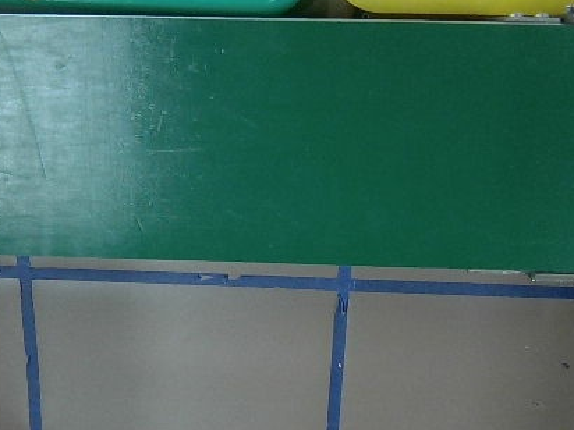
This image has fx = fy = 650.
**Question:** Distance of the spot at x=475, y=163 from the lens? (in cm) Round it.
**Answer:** 39

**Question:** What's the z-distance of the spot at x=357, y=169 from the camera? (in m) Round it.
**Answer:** 0.40

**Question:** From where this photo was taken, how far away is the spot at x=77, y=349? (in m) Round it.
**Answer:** 0.51

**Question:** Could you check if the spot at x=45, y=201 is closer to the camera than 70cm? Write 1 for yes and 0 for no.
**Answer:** 1

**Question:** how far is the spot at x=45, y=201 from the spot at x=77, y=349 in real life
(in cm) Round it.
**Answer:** 16

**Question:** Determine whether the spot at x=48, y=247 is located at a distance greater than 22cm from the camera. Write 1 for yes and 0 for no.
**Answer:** 1

